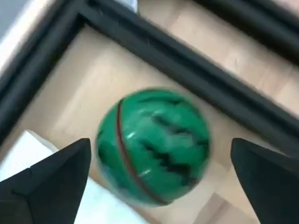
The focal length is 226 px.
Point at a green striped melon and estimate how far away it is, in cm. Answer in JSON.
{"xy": [153, 146], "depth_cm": 10.4}
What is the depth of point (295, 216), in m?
0.074
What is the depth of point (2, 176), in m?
0.150
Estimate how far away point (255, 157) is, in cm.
9.4
